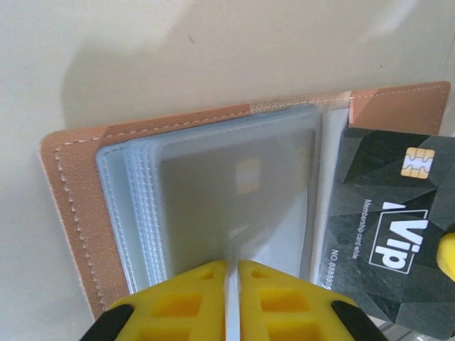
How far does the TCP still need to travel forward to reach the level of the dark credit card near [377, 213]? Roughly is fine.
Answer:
2 cm.
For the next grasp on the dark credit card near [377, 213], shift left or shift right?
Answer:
Right.
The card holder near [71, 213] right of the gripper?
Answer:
No.
